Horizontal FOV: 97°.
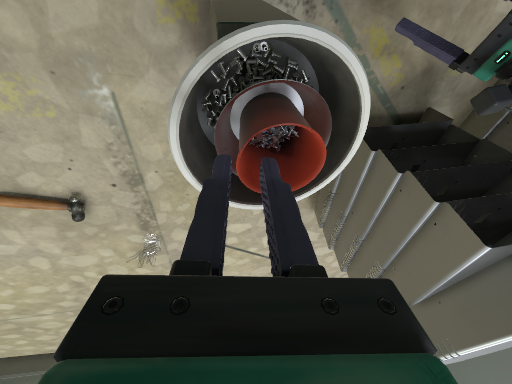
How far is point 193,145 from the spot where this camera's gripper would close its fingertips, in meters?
0.081

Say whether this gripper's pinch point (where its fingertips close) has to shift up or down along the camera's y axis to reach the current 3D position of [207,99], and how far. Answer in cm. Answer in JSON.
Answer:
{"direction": "up", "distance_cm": 7.1}

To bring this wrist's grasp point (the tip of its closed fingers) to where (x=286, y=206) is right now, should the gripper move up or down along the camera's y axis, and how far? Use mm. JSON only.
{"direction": "down", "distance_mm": 26}

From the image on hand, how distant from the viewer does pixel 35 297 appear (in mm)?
913

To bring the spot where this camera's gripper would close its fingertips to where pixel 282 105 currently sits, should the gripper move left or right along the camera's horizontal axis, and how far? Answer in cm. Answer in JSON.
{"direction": "right", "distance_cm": 3.0}

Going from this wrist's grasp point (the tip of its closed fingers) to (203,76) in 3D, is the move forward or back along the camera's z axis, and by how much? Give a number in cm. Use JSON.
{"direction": "forward", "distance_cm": 4.3}

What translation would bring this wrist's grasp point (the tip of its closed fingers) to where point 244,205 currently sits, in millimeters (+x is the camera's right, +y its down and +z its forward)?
(-5, 33, 78)

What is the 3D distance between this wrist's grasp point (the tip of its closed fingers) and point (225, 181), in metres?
0.042

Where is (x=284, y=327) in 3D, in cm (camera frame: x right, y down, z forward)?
(0.7, 3.1, 5.2)

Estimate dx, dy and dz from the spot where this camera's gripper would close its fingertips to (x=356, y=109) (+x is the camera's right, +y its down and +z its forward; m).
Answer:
(0.094, -0.052, 0.029)

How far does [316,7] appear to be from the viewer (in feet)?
1.333

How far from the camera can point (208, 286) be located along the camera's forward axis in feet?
0.193

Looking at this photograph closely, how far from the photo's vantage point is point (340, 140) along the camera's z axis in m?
0.229

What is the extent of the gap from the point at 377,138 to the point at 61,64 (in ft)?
2.145

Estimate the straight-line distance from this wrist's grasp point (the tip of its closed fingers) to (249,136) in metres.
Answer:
0.025

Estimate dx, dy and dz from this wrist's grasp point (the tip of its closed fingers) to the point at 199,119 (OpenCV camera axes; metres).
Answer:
(-0.052, -0.057, 0.071)

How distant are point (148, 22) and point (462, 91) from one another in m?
0.737

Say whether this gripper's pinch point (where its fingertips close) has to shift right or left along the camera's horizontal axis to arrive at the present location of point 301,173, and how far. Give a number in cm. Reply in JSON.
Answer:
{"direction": "right", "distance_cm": 5.1}

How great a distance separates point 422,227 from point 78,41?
65.2 centimetres

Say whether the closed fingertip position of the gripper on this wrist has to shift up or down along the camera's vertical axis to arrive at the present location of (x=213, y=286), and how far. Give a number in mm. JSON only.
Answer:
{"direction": "down", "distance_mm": 43}
